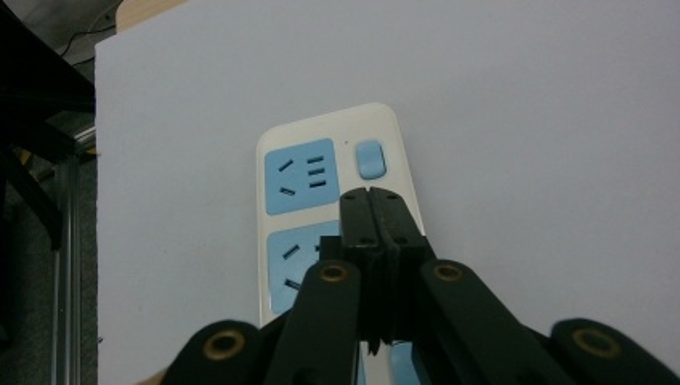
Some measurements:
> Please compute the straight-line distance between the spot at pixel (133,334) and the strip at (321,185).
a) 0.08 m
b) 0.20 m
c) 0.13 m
c) 0.13 m
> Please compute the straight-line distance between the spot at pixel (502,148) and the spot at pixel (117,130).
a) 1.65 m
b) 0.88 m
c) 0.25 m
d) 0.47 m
c) 0.25 m
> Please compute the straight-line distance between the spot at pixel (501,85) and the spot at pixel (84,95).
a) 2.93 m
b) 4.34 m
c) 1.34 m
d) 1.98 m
c) 1.34 m
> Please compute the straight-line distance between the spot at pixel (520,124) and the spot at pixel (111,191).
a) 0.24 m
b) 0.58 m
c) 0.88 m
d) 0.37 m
a) 0.24 m
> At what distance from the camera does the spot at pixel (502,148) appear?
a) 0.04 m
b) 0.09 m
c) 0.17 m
c) 0.17 m
